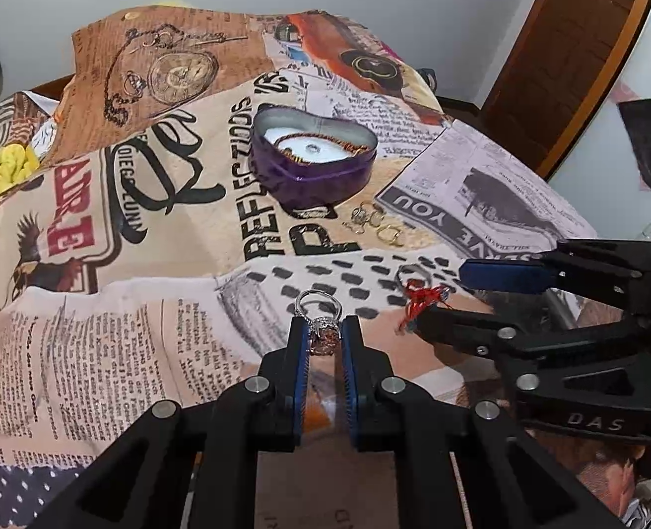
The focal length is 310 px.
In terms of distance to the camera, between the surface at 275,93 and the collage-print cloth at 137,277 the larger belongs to the surface at 275,93.
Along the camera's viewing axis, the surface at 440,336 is 132 millimeters out.
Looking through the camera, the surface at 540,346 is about 86 millimeters away.
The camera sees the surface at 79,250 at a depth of 157 millimeters.
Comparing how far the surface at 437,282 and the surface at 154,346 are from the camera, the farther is the surface at 437,282.
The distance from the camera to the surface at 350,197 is 225 millimeters.
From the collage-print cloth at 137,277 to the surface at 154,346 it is 48 millimeters.
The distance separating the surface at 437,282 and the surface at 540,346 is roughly 90 millimeters.
